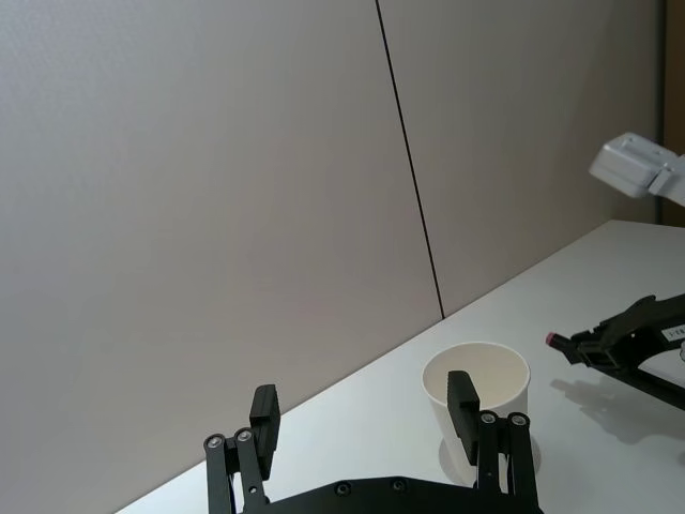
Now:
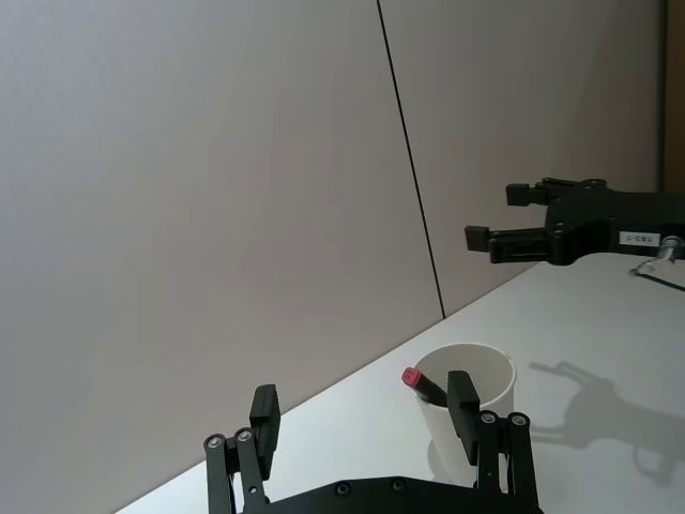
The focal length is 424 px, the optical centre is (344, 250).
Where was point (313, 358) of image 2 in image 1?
[313, 358]
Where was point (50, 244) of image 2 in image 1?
[53, 245]
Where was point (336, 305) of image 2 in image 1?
[336, 306]
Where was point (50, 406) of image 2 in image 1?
[53, 406]
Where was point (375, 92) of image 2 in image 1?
[374, 95]
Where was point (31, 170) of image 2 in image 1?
[35, 172]
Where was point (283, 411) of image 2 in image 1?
[283, 411]
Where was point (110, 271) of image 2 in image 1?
[112, 272]
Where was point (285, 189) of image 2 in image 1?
[285, 190]
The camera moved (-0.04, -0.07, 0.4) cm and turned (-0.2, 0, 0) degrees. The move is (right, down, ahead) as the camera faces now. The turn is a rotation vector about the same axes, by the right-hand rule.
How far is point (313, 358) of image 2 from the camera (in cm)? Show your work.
Same point in image 1: (313, 358)
Lens distortion: small
With the camera's turn undone = (313, 358) rotated by (0.2, 0, 0) degrees = (313, 356)
Shift in y = 356 - 358 = -2 px, too small to triangulate
Depth by eye ~ 55.2 cm
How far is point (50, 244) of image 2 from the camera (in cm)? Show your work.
Same point in image 1: (53, 245)
Lens distortion: small
With the camera's turn undone = (53, 245) rotated by (0.2, 0, 0) degrees = (53, 244)
Shift in x = 53 - 50 = 3 px, too small to triangulate
Depth by eye ~ 38.7 cm
